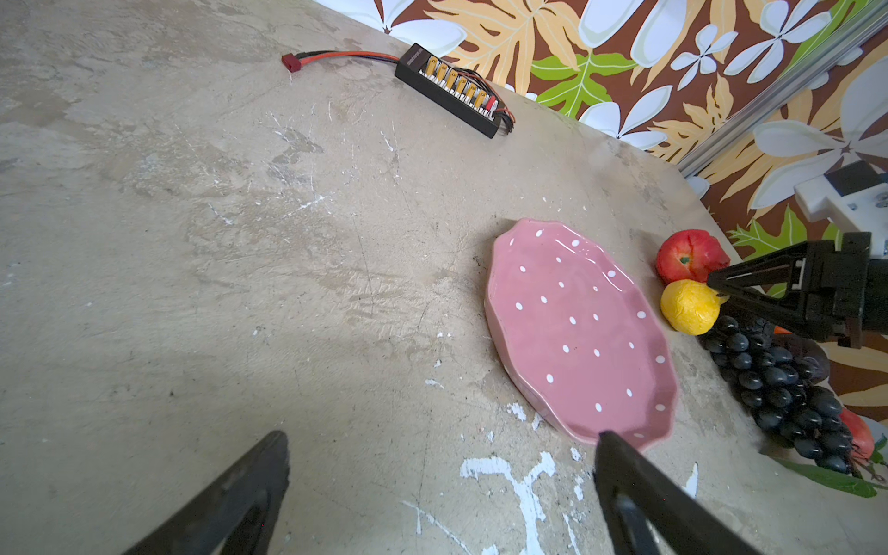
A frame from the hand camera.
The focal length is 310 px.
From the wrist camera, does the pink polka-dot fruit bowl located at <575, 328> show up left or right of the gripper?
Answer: right
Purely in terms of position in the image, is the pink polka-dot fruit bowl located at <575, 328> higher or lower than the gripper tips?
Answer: higher
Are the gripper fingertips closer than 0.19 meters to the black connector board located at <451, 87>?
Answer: no
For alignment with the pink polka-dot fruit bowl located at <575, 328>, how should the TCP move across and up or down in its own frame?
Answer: 0.116 meters to the right, 0.074 meters down
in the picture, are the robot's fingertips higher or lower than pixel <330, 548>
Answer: higher
